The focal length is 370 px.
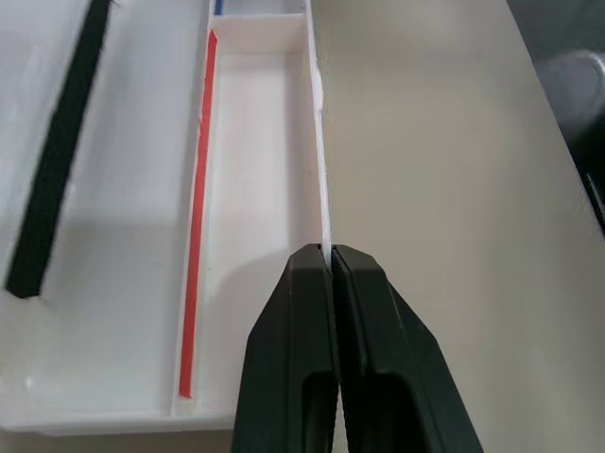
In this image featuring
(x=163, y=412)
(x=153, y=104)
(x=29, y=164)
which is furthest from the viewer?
(x=153, y=104)

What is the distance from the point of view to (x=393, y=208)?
12.5cm

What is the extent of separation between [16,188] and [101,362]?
57mm

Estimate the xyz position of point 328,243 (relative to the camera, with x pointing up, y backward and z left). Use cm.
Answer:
(-0.4, -9.8, -0.7)

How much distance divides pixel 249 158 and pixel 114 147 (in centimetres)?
4.6

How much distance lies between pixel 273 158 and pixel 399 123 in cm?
4.9

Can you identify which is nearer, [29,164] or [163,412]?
[163,412]

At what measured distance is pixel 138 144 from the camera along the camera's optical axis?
129mm

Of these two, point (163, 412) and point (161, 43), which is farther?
point (161, 43)

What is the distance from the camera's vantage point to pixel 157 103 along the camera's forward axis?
0.14m

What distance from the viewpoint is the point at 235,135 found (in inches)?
5.47

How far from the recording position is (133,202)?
0.397ft

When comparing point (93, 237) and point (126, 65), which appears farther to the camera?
point (126, 65)

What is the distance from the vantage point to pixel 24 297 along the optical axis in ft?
0.34

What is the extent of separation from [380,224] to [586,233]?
69 mm

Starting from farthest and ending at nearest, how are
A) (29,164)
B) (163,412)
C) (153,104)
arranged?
(153,104)
(29,164)
(163,412)

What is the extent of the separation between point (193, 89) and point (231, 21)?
30mm

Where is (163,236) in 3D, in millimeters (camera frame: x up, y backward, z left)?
(-3, -118, 43)

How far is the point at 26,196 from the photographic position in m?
0.11

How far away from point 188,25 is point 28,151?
8.1 cm

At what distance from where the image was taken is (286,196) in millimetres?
129

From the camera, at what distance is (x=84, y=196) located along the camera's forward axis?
11.9 centimetres

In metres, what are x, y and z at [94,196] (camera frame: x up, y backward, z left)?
(0.010, -0.119, 0.066)
